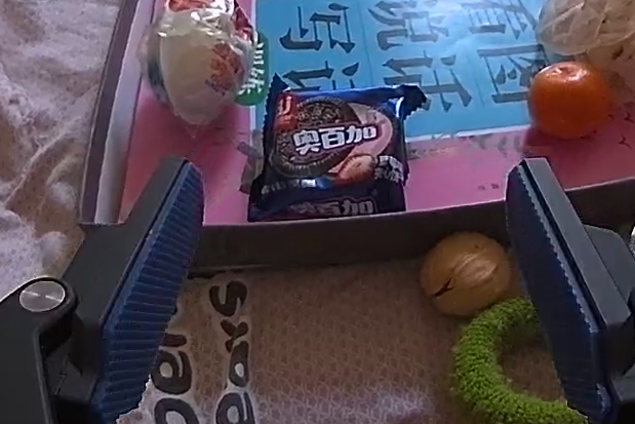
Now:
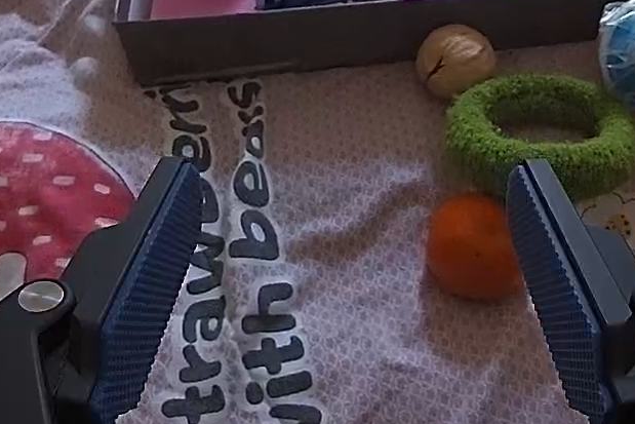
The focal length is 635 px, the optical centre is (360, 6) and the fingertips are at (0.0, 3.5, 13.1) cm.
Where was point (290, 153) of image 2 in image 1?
[278, 377]
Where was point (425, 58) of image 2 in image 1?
[430, 274]
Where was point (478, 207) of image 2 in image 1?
out of view
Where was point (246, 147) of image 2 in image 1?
[230, 373]
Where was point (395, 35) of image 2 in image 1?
[397, 239]
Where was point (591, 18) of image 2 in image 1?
[619, 212]
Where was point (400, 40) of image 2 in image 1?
[403, 242]
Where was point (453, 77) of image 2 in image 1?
[462, 300]
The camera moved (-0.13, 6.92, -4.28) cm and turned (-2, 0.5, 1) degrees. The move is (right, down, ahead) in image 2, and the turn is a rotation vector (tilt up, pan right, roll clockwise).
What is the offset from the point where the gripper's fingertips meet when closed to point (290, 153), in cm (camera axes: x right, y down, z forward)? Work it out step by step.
Match in image 1: (278, 377)
Lens distortion: too large to triangulate
Depth ≈ 24.9 cm
Right of the camera = (x - centre x) * depth / focal length = (290 - 360) * 24.9 / 635 = -2.7 cm
Down from the camera = (y - centre y) * depth / focal length = (153 - 6) * 24.9 / 635 = 5.8 cm
Offset = (right, down, depth) - fingertips = (-2.7, 5.8, 24.9) - (0.0, 3.5, 13.1) = (-2.7, 2.3, 11.8) cm
Would the fingertips close on that exact spot? no
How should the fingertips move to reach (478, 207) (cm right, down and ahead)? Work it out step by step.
Match in image 1: out of view, so can't triangulate
Depth ≈ 20.9 cm
Right of the camera ≈ 4.1 cm
Down from the camera ≈ 7.0 cm
Offset = (right, down, depth) - fingertips = (4.1, 7.0, 20.9) - (0.0, 3.5, 13.1) = (4.1, 3.5, 7.8) cm
Would the fingertips close on that exact spot? no
